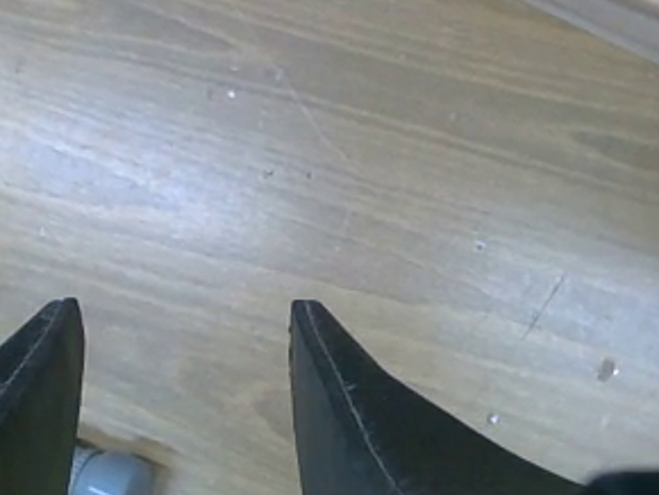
Find the distance between the point at (126,101) and the camera.
1: 0.387 m 2: 1.641 m 3: 0.797 m 4: 3.380 m
1: 0.387 m
distance from camera to the point at (582,135)?
1: 1.135 m 2: 0.367 m 3: 0.209 m 4: 0.645 m
2: 0.367 m
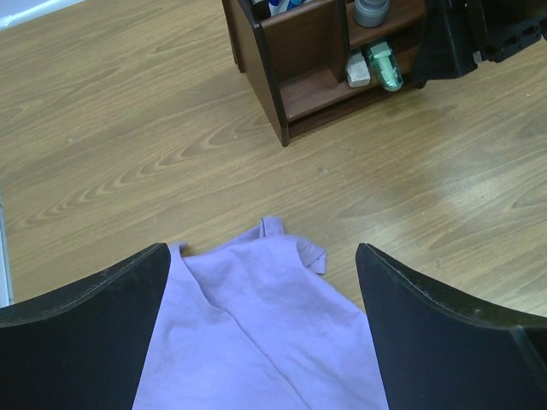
Find the distance between the point at (18,73) and the camera.
1: 0.302 m 2: 0.457 m 3: 0.200 m
2: 0.457 m
distance from camera to the point at (515,292)?
1: 0.154 m 2: 0.316 m
2: 0.316 m
